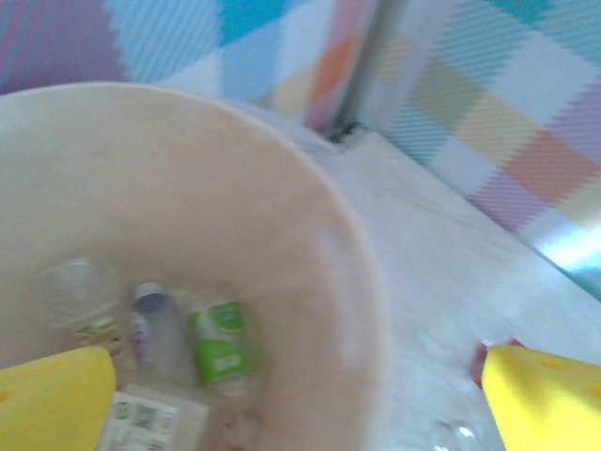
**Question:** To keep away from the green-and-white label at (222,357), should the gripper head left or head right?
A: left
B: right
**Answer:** B

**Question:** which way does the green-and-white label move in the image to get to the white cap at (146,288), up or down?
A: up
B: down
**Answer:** A

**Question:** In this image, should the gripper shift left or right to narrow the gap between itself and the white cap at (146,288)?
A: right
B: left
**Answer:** B

